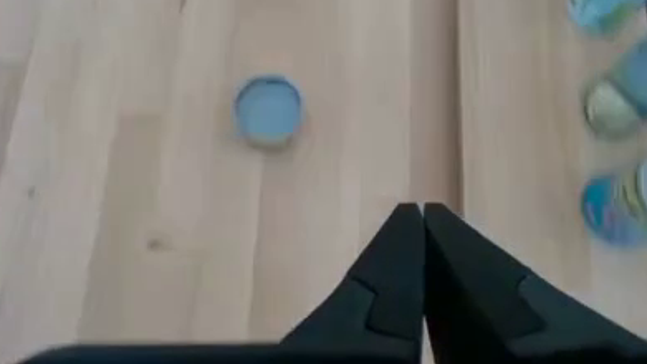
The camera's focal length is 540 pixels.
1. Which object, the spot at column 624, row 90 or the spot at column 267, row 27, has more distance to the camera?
spot at column 267, row 27
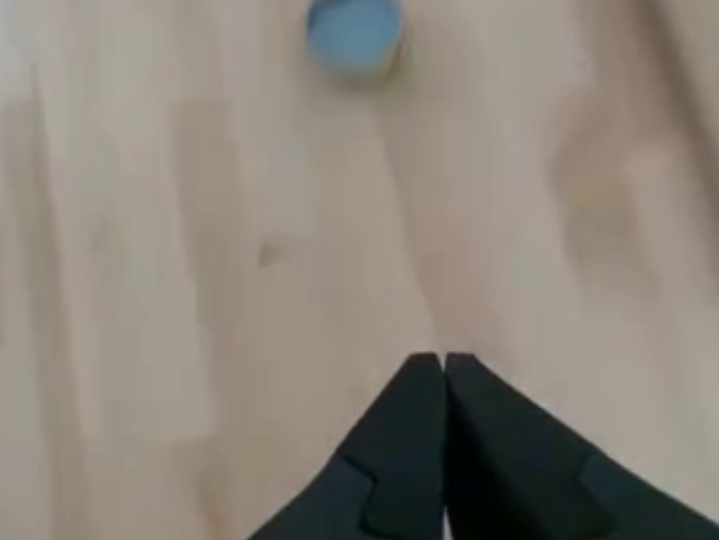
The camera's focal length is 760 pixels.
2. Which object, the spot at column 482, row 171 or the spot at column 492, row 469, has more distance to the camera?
spot at column 482, row 171
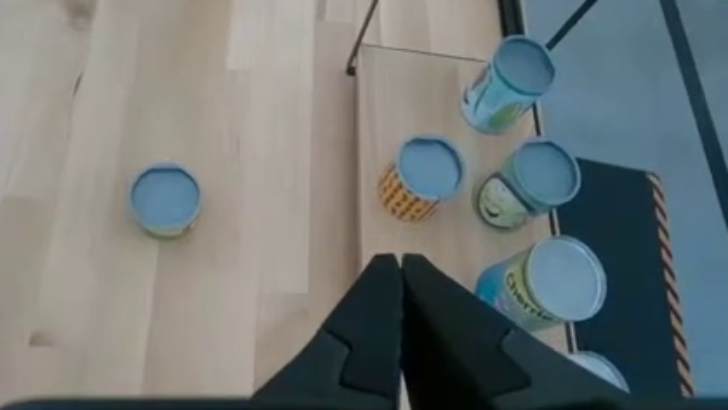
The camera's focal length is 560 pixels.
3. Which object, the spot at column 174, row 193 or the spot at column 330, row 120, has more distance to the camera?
spot at column 330, row 120
